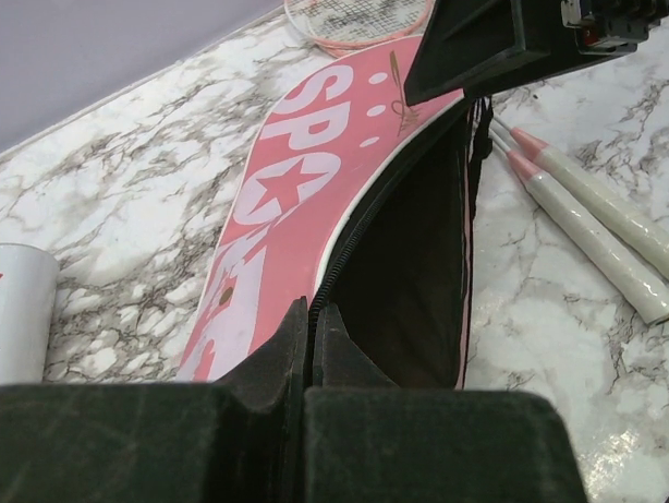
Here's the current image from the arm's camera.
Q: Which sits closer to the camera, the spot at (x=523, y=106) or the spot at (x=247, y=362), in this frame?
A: spot at (x=247, y=362)
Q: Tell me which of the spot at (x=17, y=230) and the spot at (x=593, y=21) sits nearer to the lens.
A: spot at (x=593, y=21)
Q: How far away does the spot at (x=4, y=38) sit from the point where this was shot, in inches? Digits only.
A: 19
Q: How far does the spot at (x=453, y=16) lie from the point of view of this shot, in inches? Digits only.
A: 8
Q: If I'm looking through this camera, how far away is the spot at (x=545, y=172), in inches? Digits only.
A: 16
